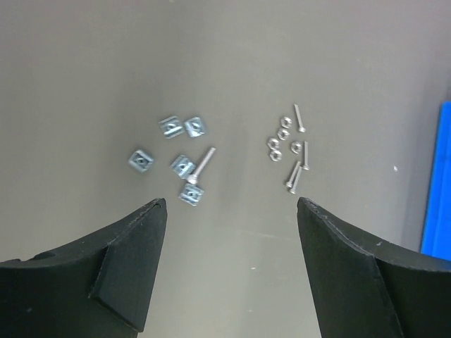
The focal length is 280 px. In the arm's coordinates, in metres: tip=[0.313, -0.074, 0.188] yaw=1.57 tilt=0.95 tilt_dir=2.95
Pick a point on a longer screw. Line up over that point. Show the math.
Longer screw: at (193, 177)
Spot straight below the gripper: (194, 194)
Error right in the image ≈ -0.002 m
Error up in the image ≈ 0.019 m
Image right, in the arm's axes = (cos(yaw), sin(yaw)) = (cos(1.57), sin(1.57)) = (0.001, 1.000)
Image up, in the arm's axes = (-sin(yaw), cos(yaw)) = (-1.000, 0.001)
Move = error right × image right + error up × image up = -0.002 × (0.001, 1.000) + 0.019 × (-1.000, 0.001) = (-0.019, -0.002) m
New position = tip + move = (0.313, -0.074) + (-0.019, -0.002) = (0.294, -0.076) m
Distance to move = √((-0.019)² + (-0.002)²) = 0.019 m
Already lined up (within 0.02 m)? 0.019 < 0.02, so yes
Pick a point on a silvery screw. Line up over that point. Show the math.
Silvery screw: at (301, 129)
Spot straight below the gripper: (194, 194)
Error right in the image ≈ 0.132 m
Error up in the image ≈ 0.079 m
Image right, in the arm's axes = (cos(yaw), sin(yaw)) = (cos(1.57), sin(1.57)) = (0.001, 1.000)
Image up, in the arm's axes = (-sin(yaw), cos(yaw)) = (-1.000, 0.001)
Move = error right × image right + error up × image up = 0.132 × (0.001, 1.000) + 0.079 × (-1.000, 0.001) = (-0.079, 0.132) m
New position = tip + move = (0.313, -0.074) + (-0.079, 0.132) = (0.234, 0.058) m
Distance to move = √((-0.079)² + 0.132²) = 0.154 m
Already lined up (within 0.02 m)? 0.154 ≥ 0.02, so no
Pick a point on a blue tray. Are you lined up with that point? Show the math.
Blue tray: at (435, 246)
Spot straight below the gripper: (194, 194)
Error right in the image ≈ 0.323 m
Error up in the image ≈ -0.074 m
Image right, in the arm's axes = (cos(yaw), sin(yaw)) = (cos(1.57), sin(1.57)) = (0.001, 1.000)
Image up, in the arm's axes = (-sin(yaw), cos(yaw)) = (-1.000, 0.001)
Move = error right × image right + error up × image up = 0.323 × (0.001, 1.000) + (-0.074) × (-1.000, 0.001) = (0.074, 0.323) m
New position = tip + move = (0.313, -0.074) + (0.074, 0.323) = (0.387, 0.249) m
Distance to move = √(0.074² + 0.323²) = 0.331 m
Lined up (within 0.02 m)? 0.331 ≥ 0.02, so no
